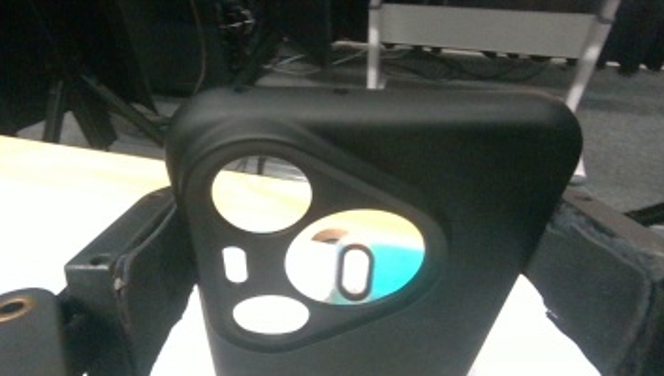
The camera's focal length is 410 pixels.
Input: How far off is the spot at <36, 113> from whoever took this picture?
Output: 1323 millimetres
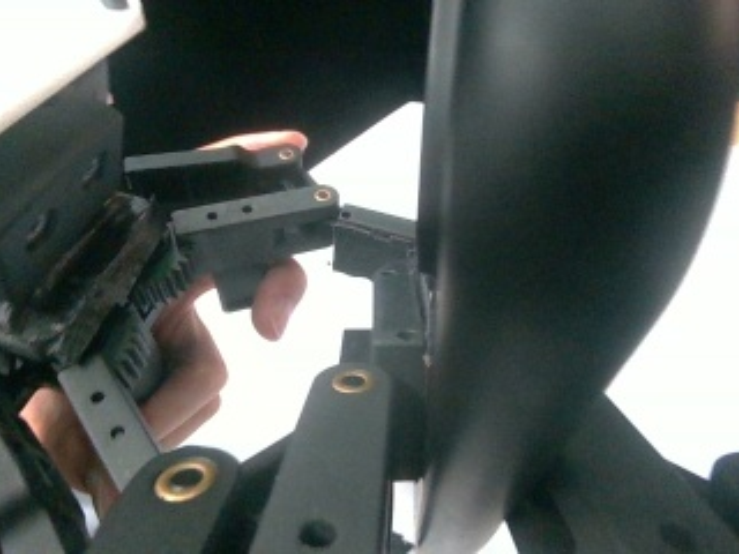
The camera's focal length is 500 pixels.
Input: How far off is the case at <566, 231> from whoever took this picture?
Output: 36 millimetres
